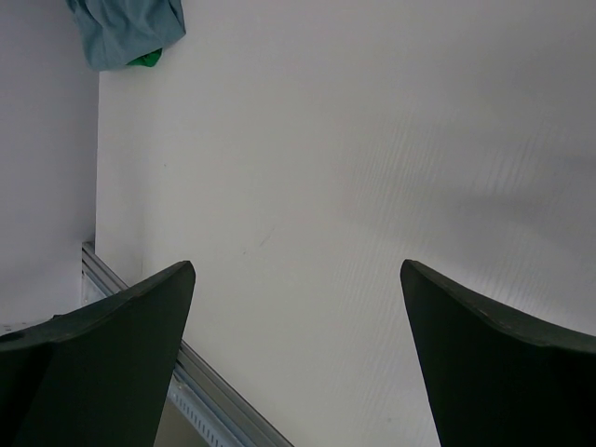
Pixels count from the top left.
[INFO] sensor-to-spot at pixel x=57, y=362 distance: 6.8 centimeters
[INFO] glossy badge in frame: NO
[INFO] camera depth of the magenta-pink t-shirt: no magenta-pink t-shirt in view
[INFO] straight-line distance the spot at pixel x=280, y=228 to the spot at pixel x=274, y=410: 23.3 centimeters
